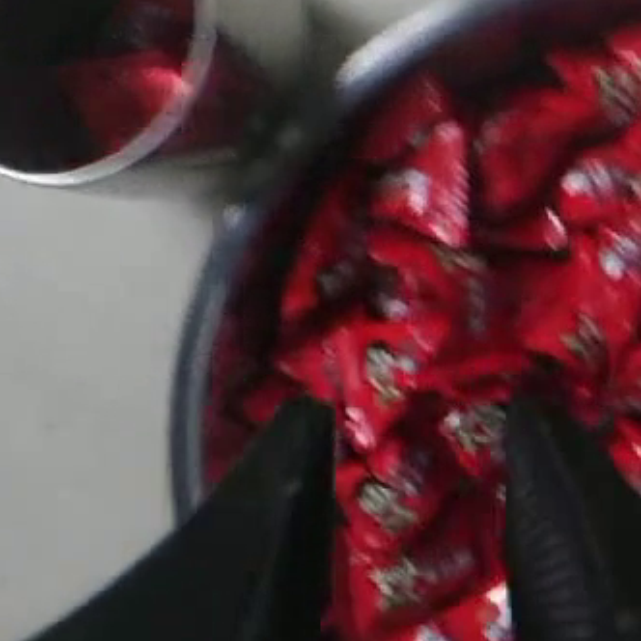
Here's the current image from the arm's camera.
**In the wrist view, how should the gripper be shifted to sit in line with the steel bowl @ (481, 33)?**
2 centimeters to the right / 3 centimeters up

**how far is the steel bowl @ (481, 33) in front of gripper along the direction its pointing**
12 centimeters

